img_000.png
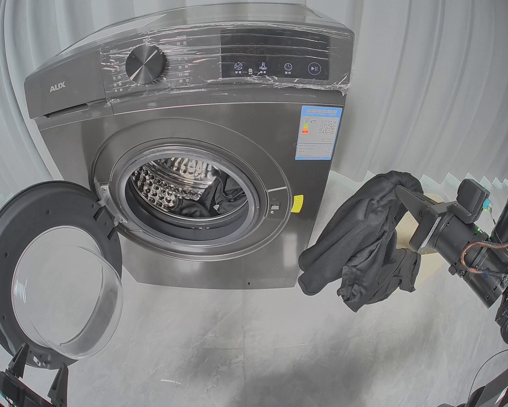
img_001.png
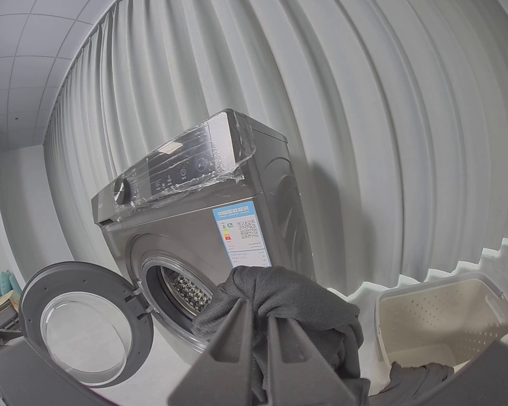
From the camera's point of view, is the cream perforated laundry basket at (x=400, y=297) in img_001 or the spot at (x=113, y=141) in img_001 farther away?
The spot at (x=113, y=141) in img_001
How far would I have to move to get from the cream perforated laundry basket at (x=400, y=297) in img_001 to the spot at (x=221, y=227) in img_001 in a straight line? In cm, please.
53.6 centimetres
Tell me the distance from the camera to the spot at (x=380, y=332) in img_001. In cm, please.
27.3 centimetres
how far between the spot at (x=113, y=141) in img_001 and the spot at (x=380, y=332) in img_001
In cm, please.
175.4 centimetres
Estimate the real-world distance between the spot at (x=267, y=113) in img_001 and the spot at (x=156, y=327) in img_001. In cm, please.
100.1 centimetres
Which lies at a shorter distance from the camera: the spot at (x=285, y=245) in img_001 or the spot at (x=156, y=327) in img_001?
The spot at (x=285, y=245) in img_001
